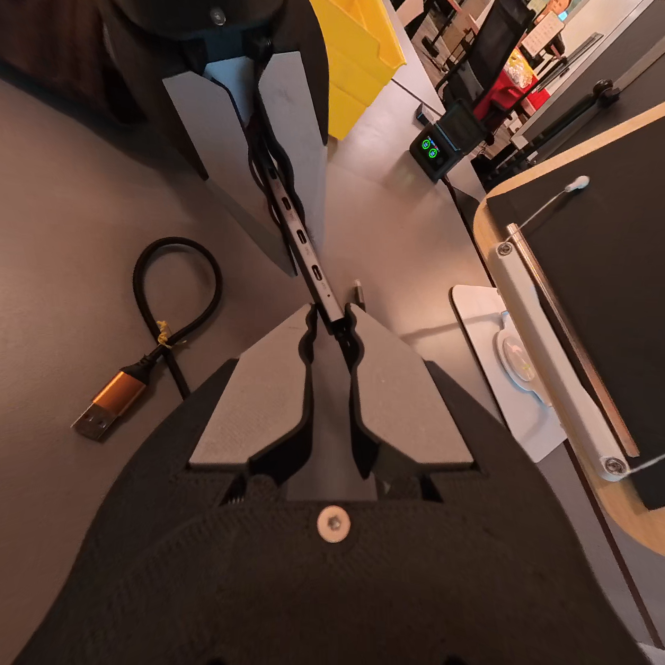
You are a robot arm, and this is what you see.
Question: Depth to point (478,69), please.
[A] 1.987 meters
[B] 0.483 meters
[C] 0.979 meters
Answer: A

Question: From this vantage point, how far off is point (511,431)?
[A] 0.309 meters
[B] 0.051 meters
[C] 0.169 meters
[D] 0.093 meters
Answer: A

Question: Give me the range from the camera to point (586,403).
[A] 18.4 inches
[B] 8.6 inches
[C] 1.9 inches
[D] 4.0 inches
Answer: B

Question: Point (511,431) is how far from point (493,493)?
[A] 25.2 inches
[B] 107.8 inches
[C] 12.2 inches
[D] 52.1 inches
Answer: C

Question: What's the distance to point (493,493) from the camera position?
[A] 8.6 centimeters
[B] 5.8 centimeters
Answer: B

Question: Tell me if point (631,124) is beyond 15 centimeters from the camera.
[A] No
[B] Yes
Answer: B

